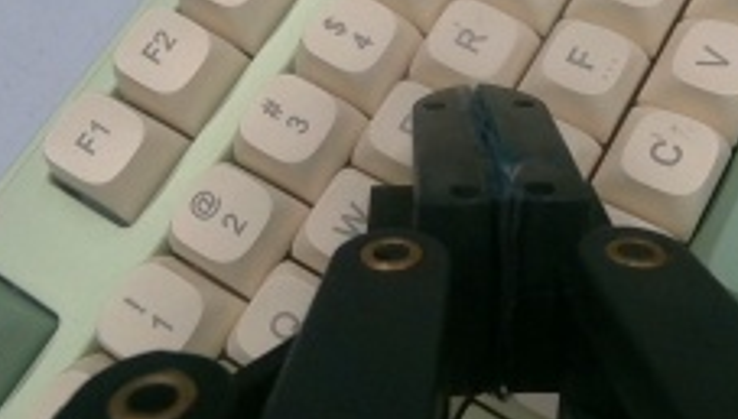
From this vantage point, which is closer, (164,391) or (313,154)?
(164,391)

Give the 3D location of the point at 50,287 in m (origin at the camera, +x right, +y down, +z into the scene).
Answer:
(-0.054, 0.013, 0.125)

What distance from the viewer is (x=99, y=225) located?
0.127 meters

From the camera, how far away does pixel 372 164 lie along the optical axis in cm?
11.7

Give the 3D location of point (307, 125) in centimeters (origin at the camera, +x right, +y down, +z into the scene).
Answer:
(-1.0, -1.4, 11.8)

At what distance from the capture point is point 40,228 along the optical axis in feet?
0.424

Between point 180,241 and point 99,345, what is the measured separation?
2.4 centimetres

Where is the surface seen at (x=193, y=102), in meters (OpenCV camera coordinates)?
(-0.030, -0.019, 0.126)

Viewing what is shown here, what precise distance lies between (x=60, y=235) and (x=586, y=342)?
0.306 ft

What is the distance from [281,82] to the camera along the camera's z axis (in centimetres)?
12.0

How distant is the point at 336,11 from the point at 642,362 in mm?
84

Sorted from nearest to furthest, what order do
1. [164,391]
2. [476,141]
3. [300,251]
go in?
1. [164,391]
2. [476,141]
3. [300,251]

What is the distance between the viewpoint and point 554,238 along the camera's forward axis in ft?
0.265

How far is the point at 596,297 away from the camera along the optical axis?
0.071m

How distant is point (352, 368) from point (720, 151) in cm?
7.3

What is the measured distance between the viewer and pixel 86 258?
12.6 centimetres

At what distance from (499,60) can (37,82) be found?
0.401 ft

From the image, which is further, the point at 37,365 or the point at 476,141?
the point at 37,365

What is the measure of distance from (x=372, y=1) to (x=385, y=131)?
24 mm

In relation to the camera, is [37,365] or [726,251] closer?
[726,251]

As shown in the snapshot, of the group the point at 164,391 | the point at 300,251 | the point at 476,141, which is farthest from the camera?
the point at 300,251

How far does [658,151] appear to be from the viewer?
106mm

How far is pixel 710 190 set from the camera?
10.5 centimetres
